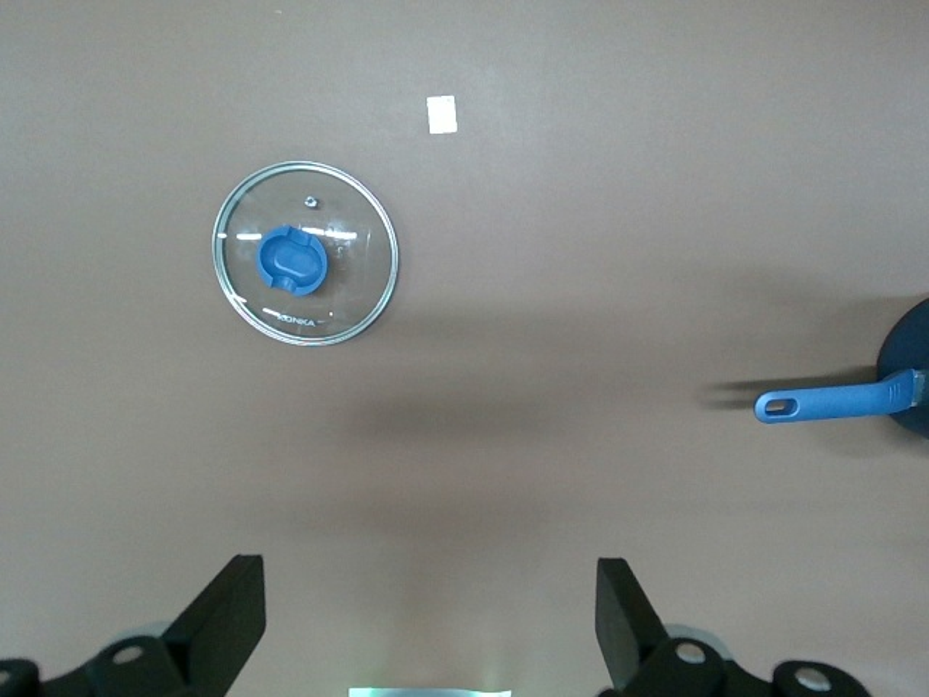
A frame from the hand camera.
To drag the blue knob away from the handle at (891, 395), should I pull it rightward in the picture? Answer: no
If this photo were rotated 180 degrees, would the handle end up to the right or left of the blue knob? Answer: left
